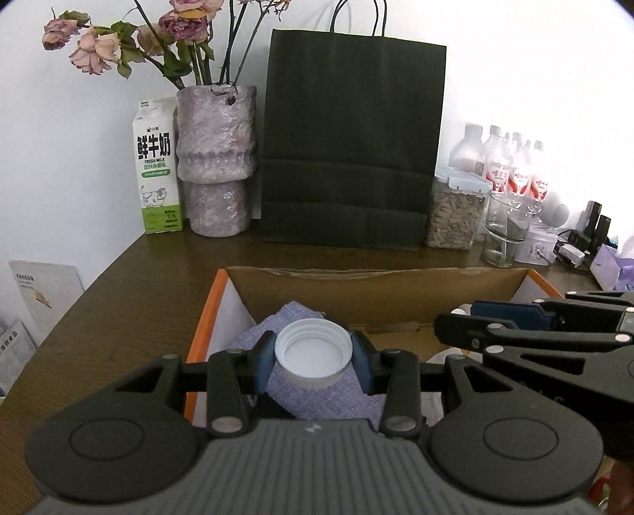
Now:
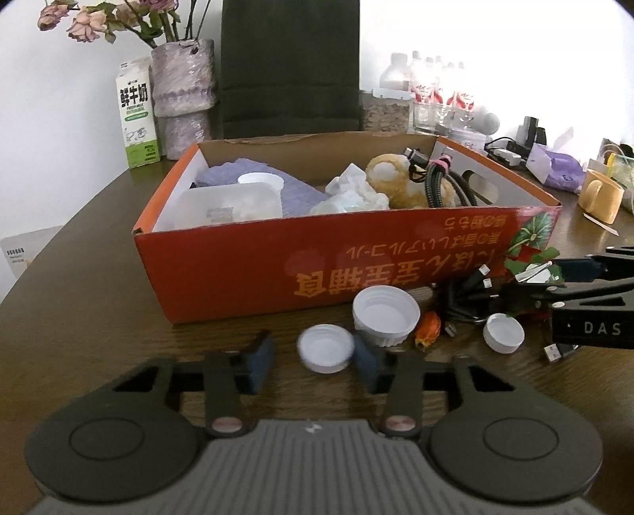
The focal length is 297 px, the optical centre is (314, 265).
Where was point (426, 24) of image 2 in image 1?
[506, 91]
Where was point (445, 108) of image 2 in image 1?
[518, 199]
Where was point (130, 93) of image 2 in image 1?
[149, 143]
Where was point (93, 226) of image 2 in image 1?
[91, 342]
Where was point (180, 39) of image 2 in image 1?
[214, 82]
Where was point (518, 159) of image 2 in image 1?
[582, 258]
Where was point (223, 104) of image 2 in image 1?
[263, 177]
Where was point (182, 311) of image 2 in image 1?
out of view
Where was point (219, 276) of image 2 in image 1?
out of view
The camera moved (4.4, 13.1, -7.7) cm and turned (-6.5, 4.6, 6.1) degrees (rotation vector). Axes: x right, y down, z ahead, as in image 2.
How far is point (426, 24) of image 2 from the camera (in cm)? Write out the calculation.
In image 1: (506, 91)
Lens distortion: too large to triangulate
Estimated depth ≈ 47.6 cm
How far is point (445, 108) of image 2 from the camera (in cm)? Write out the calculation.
In image 1: (518, 199)
Lens distortion: too large to triangulate
Estimated depth ≈ 55.6 cm
